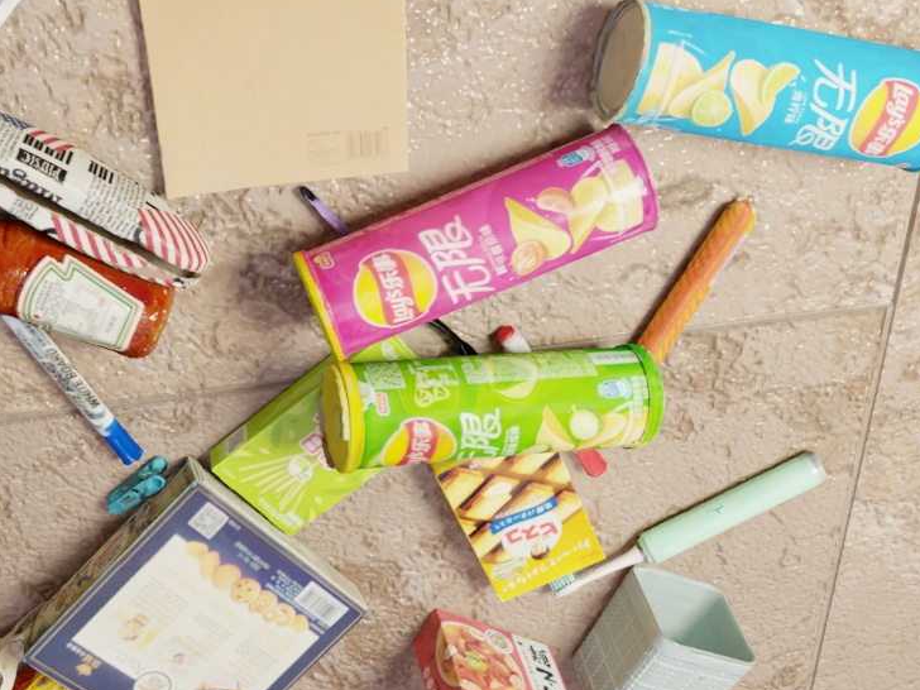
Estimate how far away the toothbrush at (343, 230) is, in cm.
75.4
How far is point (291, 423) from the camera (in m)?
0.79
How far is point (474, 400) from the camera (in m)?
0.71
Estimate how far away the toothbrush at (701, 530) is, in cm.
89.0
